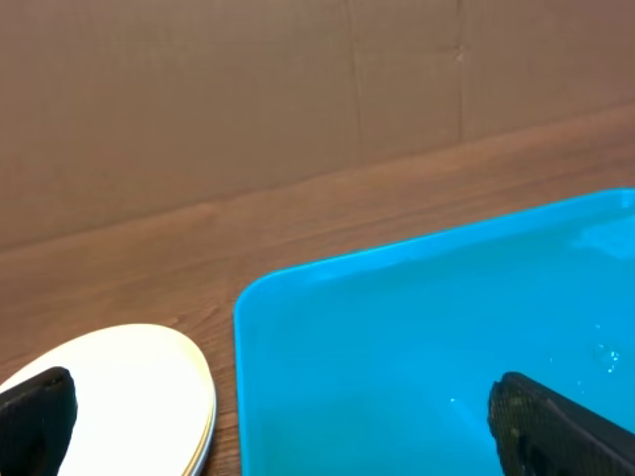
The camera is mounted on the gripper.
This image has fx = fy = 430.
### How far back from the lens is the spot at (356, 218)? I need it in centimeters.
The depth is 49.7 centimeters.

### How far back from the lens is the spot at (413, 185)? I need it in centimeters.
The depth is 54.2 centimeters.

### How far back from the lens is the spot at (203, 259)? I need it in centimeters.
The depth is 47.3 centimeters.

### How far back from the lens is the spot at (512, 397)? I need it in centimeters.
The depth is 9.1 centimeters.

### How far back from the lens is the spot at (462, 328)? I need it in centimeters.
The depth is 32.6 centimeters.

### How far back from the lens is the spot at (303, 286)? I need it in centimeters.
The depth is 39.5 centimeters.

